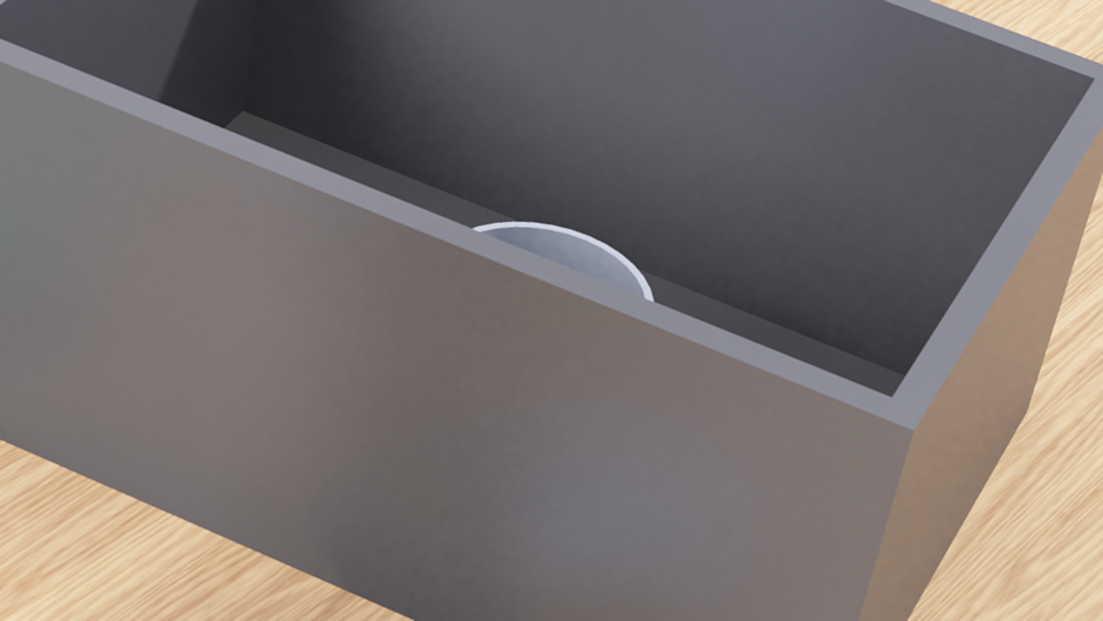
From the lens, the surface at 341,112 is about 1.4 metres away.
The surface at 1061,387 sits 1.4 metres from the camera.
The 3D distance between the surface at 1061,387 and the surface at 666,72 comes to 0.2 metres.
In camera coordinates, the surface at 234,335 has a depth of 1.2 metres.
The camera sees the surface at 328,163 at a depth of 1.4 metres.
